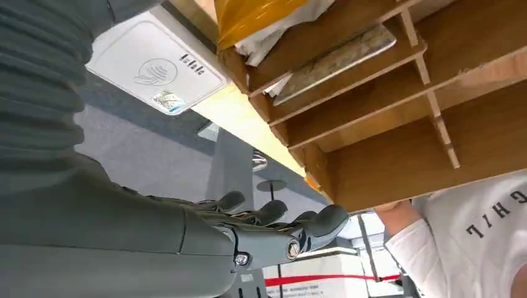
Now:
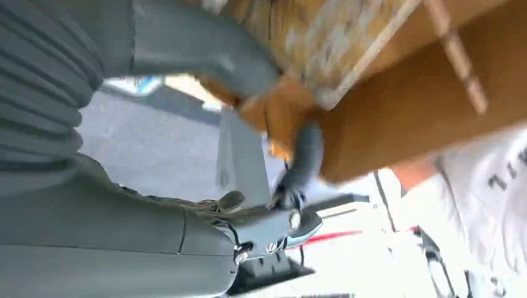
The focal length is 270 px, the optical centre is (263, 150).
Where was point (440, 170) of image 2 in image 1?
[423, 216]
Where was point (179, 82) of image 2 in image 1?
[202, 112]
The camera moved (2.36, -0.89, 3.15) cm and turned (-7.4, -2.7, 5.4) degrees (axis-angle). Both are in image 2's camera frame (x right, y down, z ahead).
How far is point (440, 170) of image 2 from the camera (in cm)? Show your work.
Match in image 1: (423, 216)
Lens distortion: small
With the camera's turn undone = (423, 216) rotated by (7.4, 2.7, -5.4) degrees = (441, 165)
Shift in y = 165 − 170 = -5 px, too small to triangulate
Depth by eye ≈ 67.6 cm
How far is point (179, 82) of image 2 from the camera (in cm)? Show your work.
Match in image 1: (202, 112)
Lens distortion: small
With the camera's turn undone = (202, 112) rotated by (7.4, 2.7, -5.4) degrees = (209, 82)
Shift in x = 209 − 179 = 30 px
Pixels from centre = 209 − 263 = -54 px
Depth = (focal length × move right − pixels from centre × move ahead) ÷ shift = (270 × 2.36 − (-54) × 3.15) ÷ 30 = (637.2 − (-170.1)) ÷ 30 = 807.3 ÷ 30 = 26.9 cm
